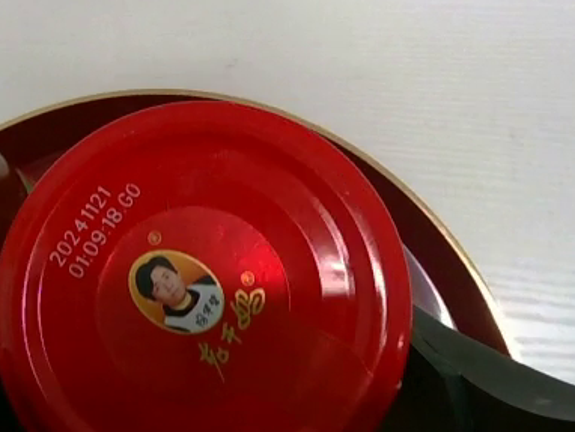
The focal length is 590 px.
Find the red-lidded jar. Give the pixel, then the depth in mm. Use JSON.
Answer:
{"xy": [200, 307], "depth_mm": 88}

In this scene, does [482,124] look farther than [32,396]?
Yes

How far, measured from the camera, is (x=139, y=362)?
86 mm

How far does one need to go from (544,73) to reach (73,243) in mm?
259

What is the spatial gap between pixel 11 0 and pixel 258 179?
27.1 centimetres

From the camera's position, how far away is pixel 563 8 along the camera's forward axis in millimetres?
296

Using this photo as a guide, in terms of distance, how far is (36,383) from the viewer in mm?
84

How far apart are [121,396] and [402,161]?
0.211 metres

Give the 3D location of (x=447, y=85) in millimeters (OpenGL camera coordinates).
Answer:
(75, 62, -285)

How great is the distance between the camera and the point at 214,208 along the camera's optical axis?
3.60 inches

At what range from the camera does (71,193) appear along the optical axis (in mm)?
90

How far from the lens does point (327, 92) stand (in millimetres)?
284

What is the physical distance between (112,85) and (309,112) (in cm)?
9.8

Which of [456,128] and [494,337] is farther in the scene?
[456,128]

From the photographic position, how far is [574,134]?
278 mm

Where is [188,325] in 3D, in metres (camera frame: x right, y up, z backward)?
(-0.015, -0.016, -0.087)

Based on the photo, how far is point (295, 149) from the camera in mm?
94

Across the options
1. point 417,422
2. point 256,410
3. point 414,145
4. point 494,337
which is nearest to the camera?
point 417,422
